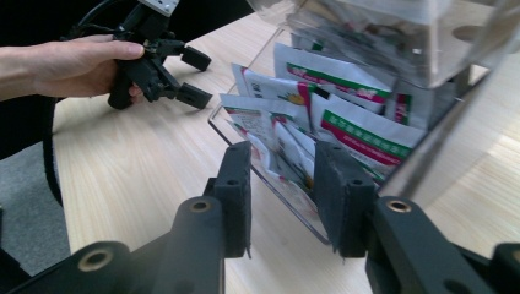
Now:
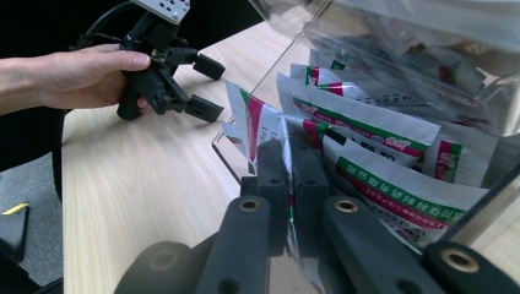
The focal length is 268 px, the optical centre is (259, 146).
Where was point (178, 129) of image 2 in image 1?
[169, 116]
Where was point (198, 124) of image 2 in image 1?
[188, 111]
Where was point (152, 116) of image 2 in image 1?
[143, 105]
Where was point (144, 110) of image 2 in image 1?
[134, 99]
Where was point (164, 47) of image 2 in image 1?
[155, 38]
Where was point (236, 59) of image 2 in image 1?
[220, 51]
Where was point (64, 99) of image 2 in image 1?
[58, 88]
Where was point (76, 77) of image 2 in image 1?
[72, 66]
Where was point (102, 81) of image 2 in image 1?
[94, 70]
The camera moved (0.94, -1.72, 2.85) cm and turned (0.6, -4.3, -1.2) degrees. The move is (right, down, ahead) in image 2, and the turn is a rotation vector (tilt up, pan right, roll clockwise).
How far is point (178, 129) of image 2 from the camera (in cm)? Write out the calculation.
Match in image 1: (169, 116)
Lens distortion: small
With the camera's turn undone = (169, 116) rotated by (-0.6, 4.3, 1.2) degrees = (192, 118)
Shift in x = 192 - 178 = 14 px
Pixels from centre = 192 - 259 = -67 px
Depth = (focal length × move right - pixels from centre × move ahead) / shift = (268 × 0.94 - (-67) × 2.85) / 14 = (251.92 - (-190.95)) / 14 = 442.87 / 14 = 31.6 cm
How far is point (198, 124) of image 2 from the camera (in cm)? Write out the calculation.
Match in image 1: (188, 111)
Lens distortion: small
With the camera's turn undone = (188, 111) rotated by (-0.6, 4.3, 1.2) degrees = (210, 113)
Shift in x = 210 - 198 = 12 px
Pixels from centre = 210 - 259 = -49 px
Depth = (focal length × move right - pixels from centre × move ahead) / shift = (268 × 0.94 - (-49) × 2.85) / 12 = (251.92 - (-139.65)) / 12 = 391.57 / 12 = 32.6 cm
